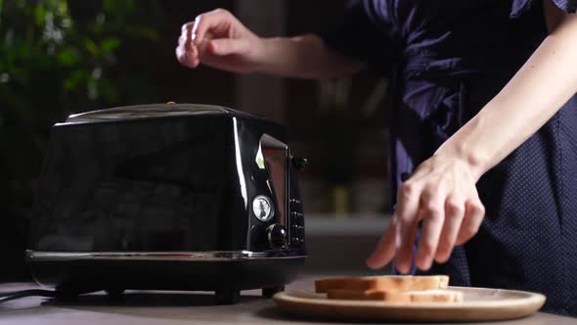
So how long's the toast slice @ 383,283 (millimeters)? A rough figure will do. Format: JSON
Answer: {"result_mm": 123}
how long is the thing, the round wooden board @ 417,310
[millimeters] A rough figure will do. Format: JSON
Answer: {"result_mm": 233}
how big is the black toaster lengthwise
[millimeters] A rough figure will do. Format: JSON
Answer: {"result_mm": 274}
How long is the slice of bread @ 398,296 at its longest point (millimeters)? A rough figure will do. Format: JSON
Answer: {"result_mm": 121}
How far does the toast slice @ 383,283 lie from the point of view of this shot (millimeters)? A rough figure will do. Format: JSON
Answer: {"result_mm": 1203}
